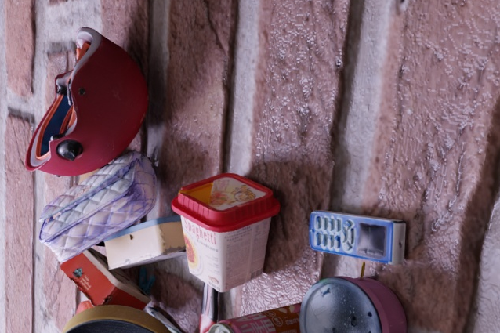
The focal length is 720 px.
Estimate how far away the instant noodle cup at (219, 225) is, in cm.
94.8
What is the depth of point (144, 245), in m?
1.07
